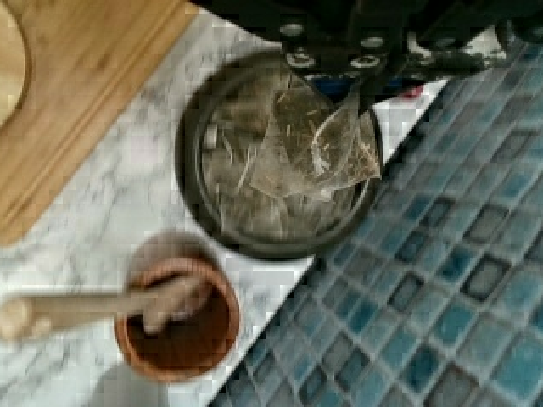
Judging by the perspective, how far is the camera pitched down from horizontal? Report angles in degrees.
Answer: 77 deg.
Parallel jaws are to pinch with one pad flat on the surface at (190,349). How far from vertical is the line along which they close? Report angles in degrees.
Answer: 90 deg.
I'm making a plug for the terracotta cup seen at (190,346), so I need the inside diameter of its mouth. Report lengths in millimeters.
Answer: 79 mm.
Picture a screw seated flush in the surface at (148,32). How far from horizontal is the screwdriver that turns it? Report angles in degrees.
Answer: 88 deg.
